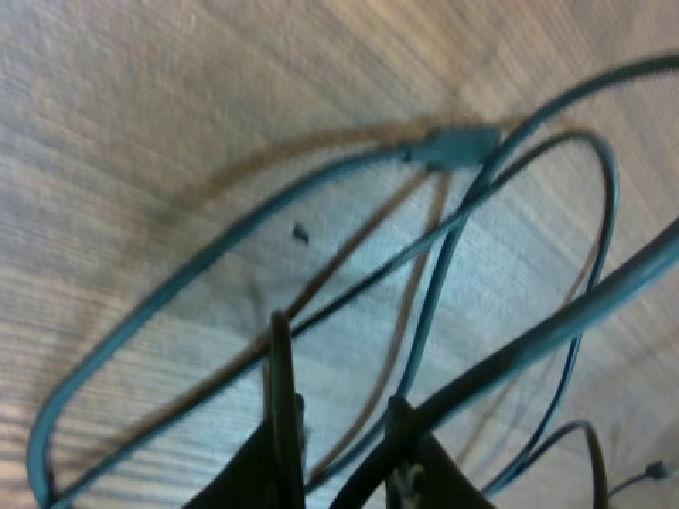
1. Could you estimate how far pixel (45, 461) is from the camera? Roughly is fine.
That's 12cm.
2. Give the depth of pixel (174, 263) relative to the camera. Roughly is fine.
I'd say 11cm.
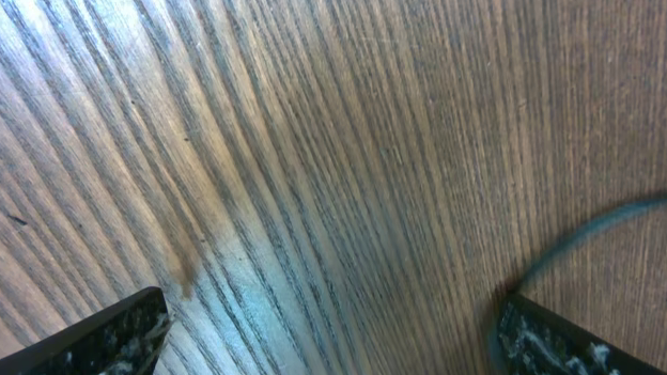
3. Could you estimate how far pixel (655, 214) is from the camera? Roughly is fine.
That's 9cm.
4. Give the depth of pixel (288, 166) relative to the camera. Roughly is fine.
I'd say 9cm.
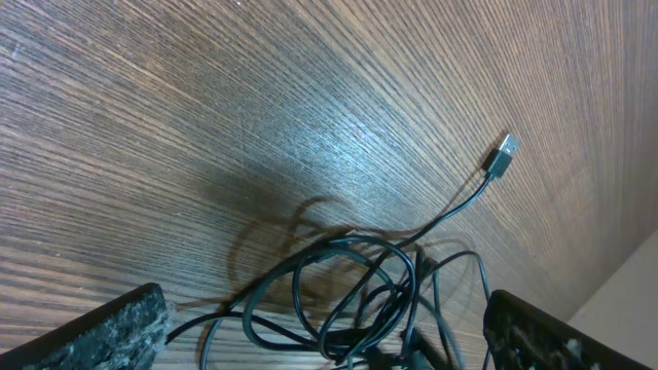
5. Could you estimate how far pixel (144, 178) is from the camera? Roughly is fine.
That's 12cm.
6. Give the depth of pixel (281, 111) relative to the camera. Roughly is fine.
I'd say 14cm.
